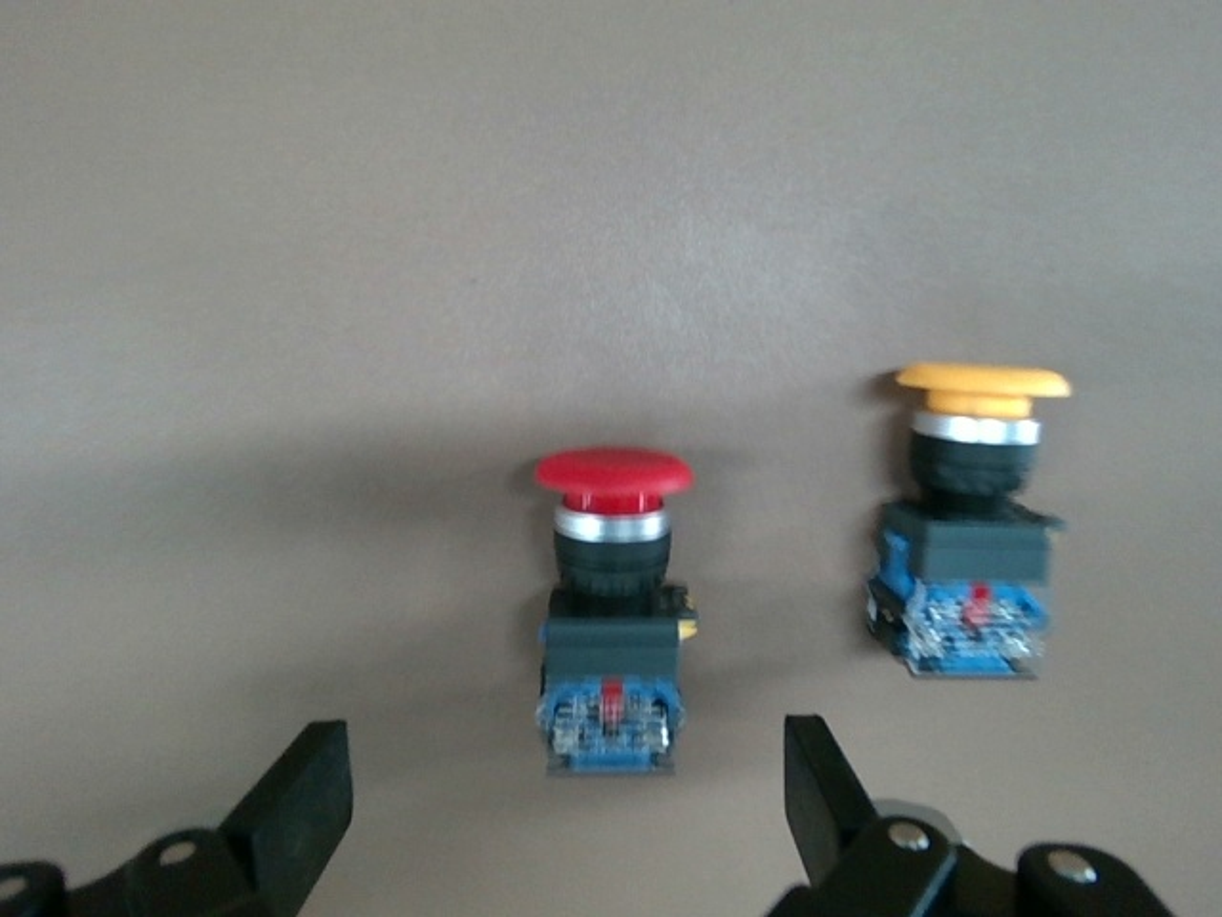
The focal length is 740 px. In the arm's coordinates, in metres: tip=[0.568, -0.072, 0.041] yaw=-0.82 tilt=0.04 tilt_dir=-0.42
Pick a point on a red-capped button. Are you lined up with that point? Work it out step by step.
Red-capped button: pixel (611, 595)
Going straight down, the gripper lands at: (568, 700)
Gap right in the image ≈ 0.011 m
Gap up in the image ≈ 0.025 m
Image right, in the arm's axes = (cos(yaw), sin(yaw)) = (cos(-0.82), sin(-0.82)) = (0.682, -0.731)
Image up, in the arm's axes = (-sin(yaw), cos(yaw)) = (0.731, 0.682)
Move = gap right * image right + gap up * image up = 0.011 * (0.682, -0.731) + 0.025 * (0.731, 0.682) = (0.026, 0.009) m
Goal = tip + move = (0.568, -0.072) + (0.026, 0.009) = (0.594, -0.063) m
Length of the move = sqrt(0.026^2 + 0.009^2) = 0.028 m
Lined up (within 0.02 m)? 0.028 >= 0.02, so no
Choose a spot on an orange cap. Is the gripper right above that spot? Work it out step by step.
Orange cap: pixel (982, 383)
Going straight down, the gripper lands at: (568, 700)
Gap right in the image ≈ 0.101 m
Gap up in the image ≈ 0.076 m
Image right, in the arm's axes = (cos(yaw), sin(yaw)) = (cos(-0.82), sin(-0.82)) = (0.682, -0.731)
Image up, in the arm's axes = (-sin(yaw), cos(yaw)) = (0.731, 0.682)
Move = gap right * image right + gap up * image up = 0.101 * (0.682, -0.731) + 0.076 * (0.731, 0.682) = (0.124, -0.022) m
Goal = tip + move = (0.568, -0.072) + (0.124, -0.022) = (0.692, -0.094) m
Length of the move = sqrt(0.124^2 + (-0.022)^2) = 0.126 m
Lined up (within 0.02 m)? 0.126 >= 0.02, so no
